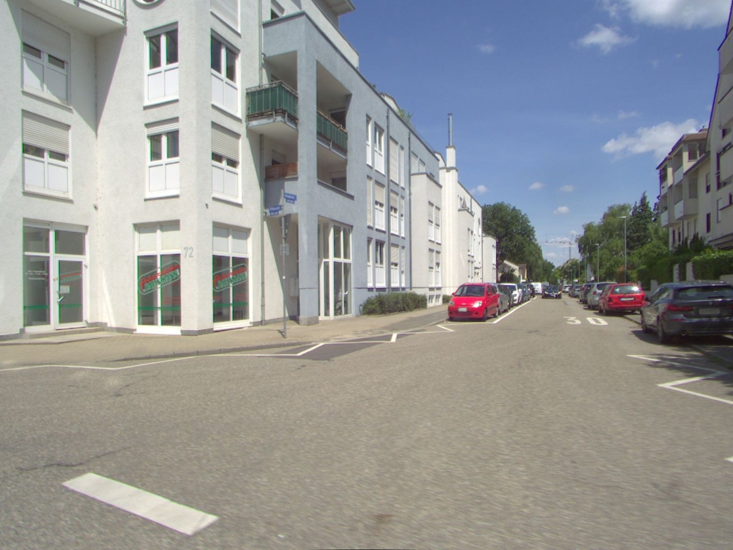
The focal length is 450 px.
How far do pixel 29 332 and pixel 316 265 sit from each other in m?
8.82

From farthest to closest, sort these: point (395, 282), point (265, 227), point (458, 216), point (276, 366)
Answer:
1. point (458, 216)
2. point (395, 282)
3. point (265, 227)
4. point (276, 366)

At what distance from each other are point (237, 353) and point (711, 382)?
9.26m

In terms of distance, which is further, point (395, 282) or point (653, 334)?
point (395, 282)

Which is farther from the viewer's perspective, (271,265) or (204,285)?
(271,265)

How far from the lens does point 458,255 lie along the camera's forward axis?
39.5m

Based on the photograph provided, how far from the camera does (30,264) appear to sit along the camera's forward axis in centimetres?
1400

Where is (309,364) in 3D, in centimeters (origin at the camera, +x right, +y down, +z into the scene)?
(-110, 168, 875)

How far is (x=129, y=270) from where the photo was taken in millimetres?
14286

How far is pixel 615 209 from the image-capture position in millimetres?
72600

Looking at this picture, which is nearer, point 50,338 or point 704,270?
point 50,338

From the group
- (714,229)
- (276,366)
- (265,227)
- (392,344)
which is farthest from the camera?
(714,229)

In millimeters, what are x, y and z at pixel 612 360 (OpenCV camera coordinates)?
(4893, 1630, 8938)

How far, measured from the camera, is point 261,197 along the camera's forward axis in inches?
638

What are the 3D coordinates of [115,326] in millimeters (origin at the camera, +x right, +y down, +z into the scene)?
(-8135, 1608, 14522)

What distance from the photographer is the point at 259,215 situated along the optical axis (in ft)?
52.6

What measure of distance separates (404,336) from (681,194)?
3470cm

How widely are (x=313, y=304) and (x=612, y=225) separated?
68.0 meters

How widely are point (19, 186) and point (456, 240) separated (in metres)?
29.1

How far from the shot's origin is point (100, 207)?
48.9 feet

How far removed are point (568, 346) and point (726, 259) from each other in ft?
35.6

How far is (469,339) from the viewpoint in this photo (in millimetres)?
12395

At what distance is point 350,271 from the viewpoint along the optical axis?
19.4 metres
